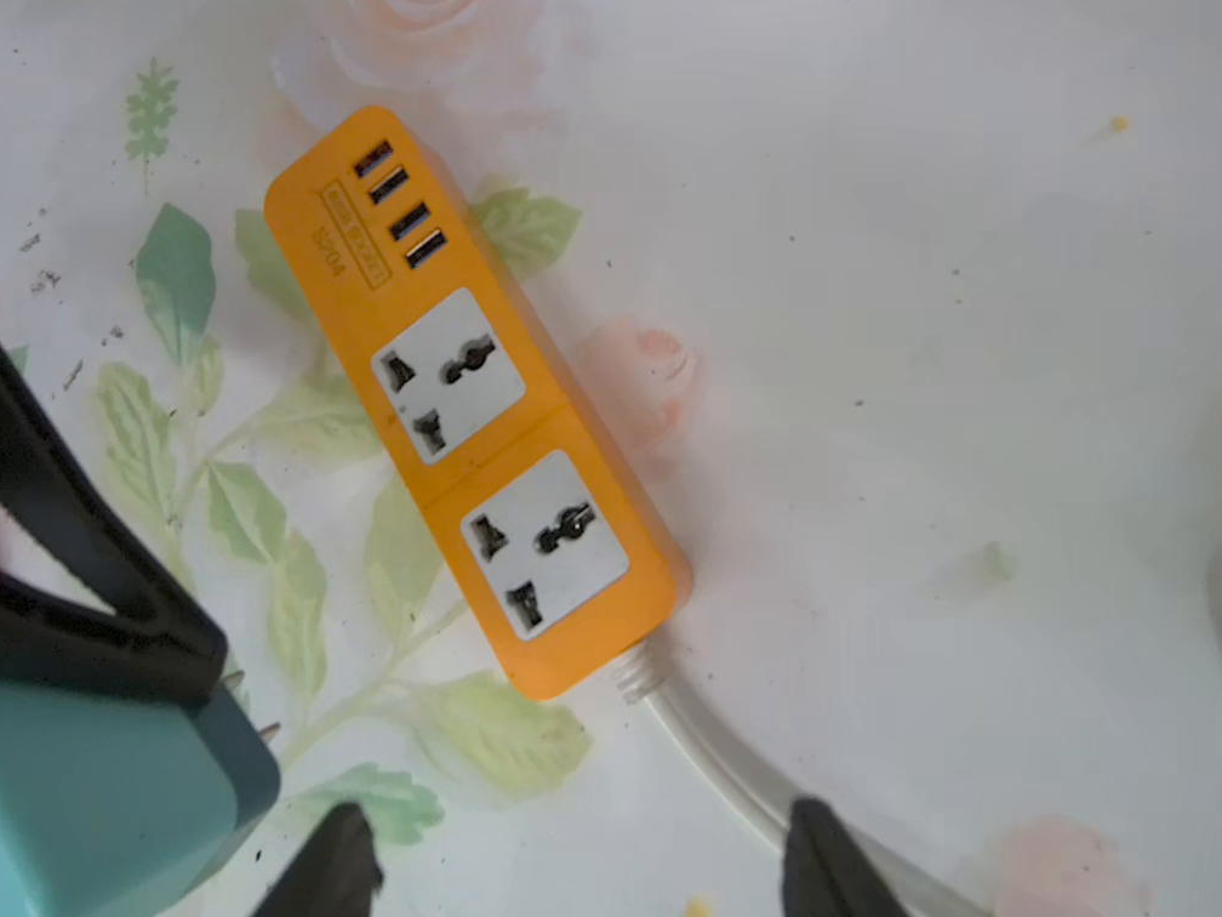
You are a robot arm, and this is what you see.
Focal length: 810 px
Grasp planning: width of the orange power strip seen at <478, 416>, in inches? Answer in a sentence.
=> The width across the orange power strip seen at <478, 416> works out to 2.1 inches.
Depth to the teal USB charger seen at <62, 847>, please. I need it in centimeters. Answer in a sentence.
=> The teal USB charger seen at <62, 847> sits 10.7 centimeters from the camera.
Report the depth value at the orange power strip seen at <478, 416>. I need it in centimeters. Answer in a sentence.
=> Relative to the camera, the orange power strip seen at <478, 416> sits at a depth of 21.6 centimeters.
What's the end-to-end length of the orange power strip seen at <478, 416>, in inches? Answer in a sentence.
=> The estimate for the length of the orange power strip seen at <478, 416> is 6.2 inches.
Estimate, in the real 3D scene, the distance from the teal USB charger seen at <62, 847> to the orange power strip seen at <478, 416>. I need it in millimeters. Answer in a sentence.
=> The segment joining the teal USB charger seen at <62, 847> and the orange power strip seen at <478, 416> has a length of 126 millimeters.
